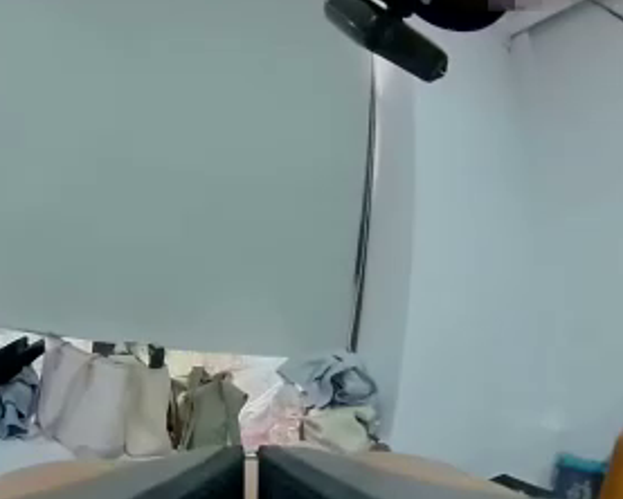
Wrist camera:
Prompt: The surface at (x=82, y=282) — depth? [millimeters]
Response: 825

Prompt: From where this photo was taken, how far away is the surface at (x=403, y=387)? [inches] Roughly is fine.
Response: 45

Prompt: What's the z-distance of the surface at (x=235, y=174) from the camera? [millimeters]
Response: 1134

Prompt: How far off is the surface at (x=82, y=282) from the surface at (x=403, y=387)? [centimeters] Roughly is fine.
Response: 111

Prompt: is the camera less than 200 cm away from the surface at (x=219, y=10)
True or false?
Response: true

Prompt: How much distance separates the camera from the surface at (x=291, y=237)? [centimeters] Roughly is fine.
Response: 124

